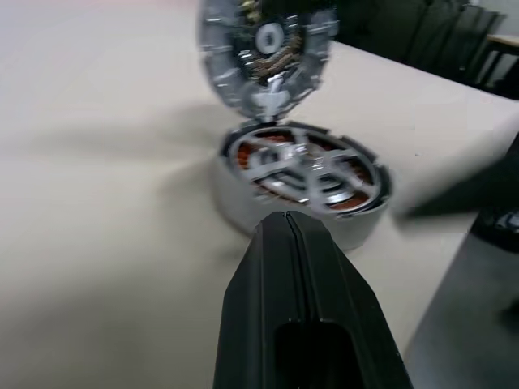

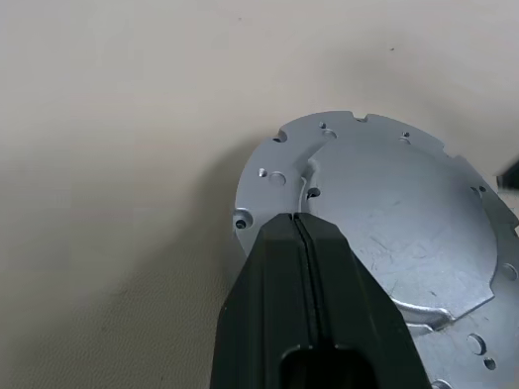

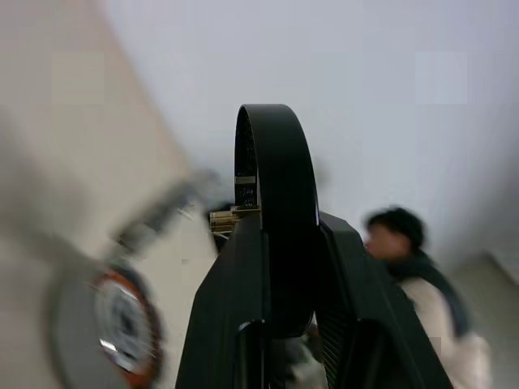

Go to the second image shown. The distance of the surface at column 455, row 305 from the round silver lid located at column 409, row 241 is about 2 cm.
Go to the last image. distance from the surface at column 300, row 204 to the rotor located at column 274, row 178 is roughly 1 cm
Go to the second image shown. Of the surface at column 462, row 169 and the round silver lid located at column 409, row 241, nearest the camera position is the round silver lid located at column 409, row 241.
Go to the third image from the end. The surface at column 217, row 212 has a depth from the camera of 16 cm.
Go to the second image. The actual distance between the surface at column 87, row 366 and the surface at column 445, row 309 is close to 9 cm.
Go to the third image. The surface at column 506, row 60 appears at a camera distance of 83 cm.
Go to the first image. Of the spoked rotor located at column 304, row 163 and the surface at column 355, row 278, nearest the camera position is the surface at column 355, row 278.
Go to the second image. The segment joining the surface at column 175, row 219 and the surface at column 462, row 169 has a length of 10 cm.
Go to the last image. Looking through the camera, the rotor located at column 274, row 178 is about 8 cm away.
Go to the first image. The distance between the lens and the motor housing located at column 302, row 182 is 16 cm.
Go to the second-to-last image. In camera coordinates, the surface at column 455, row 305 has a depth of 10 cm.
